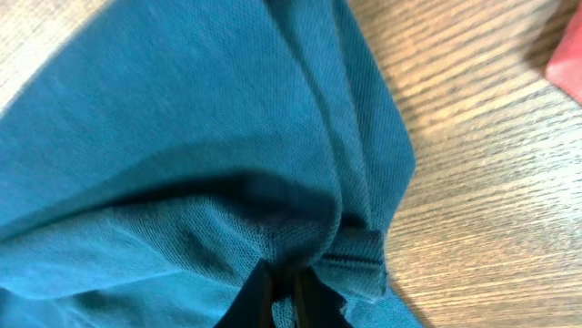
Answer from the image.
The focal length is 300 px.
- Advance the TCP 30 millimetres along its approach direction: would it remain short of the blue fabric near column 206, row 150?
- yes
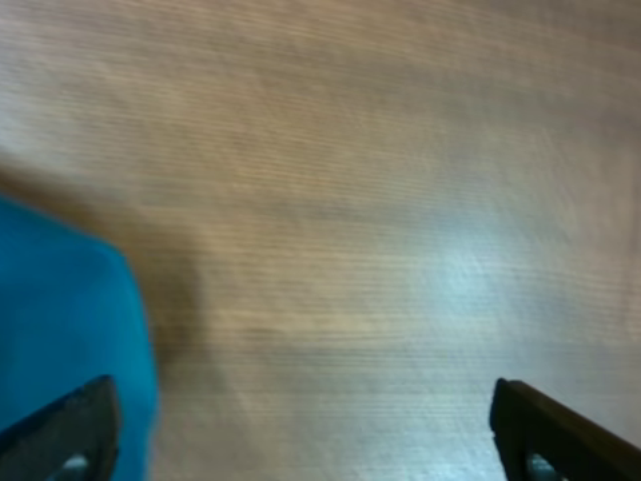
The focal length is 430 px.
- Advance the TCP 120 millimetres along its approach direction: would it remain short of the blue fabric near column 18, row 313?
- no
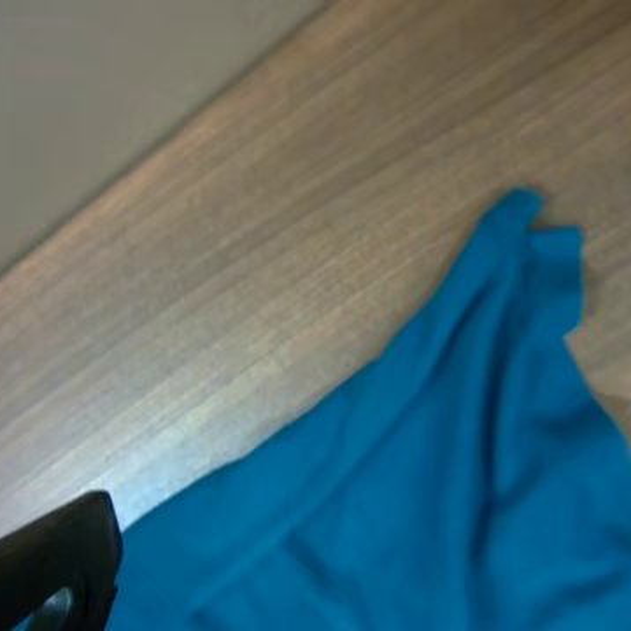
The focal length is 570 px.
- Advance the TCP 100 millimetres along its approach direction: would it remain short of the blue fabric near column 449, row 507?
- yes
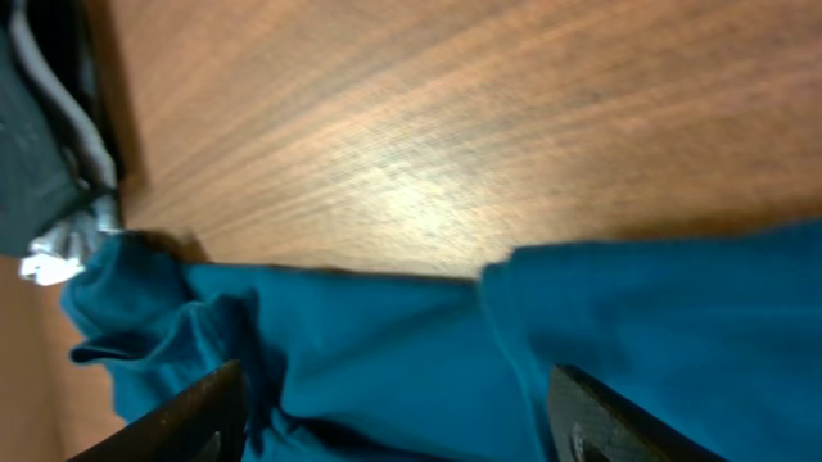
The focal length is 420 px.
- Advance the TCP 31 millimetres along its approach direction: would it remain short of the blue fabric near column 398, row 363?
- yes
